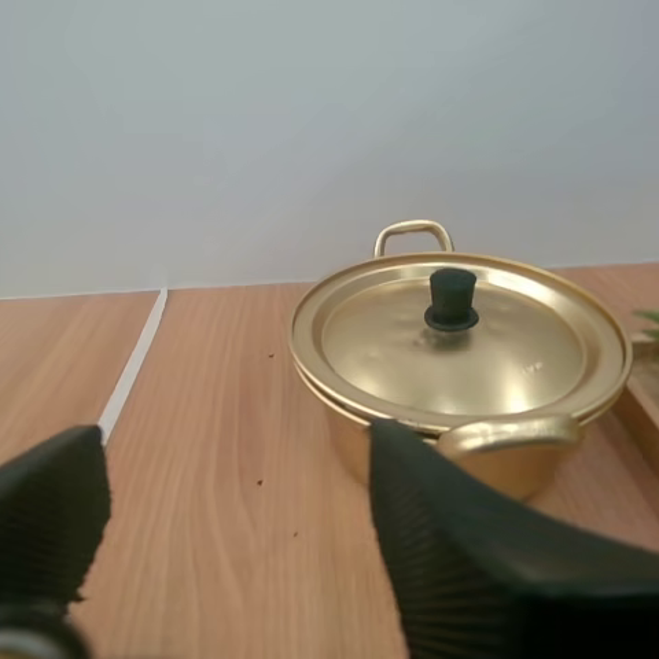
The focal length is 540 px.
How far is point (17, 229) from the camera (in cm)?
47.5
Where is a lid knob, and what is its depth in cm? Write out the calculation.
Pixel: (451, 315)
Opposite edges: (451, 268), (451, 331)
Size in the image = 331 - 268 = 63 px
Physical size ~ 3.2 cm
Depth = focal length * physical size / size in the image = 540 * 3.2 / 63 = 27.4 cm
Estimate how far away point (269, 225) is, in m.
0.47
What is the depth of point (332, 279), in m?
0.33
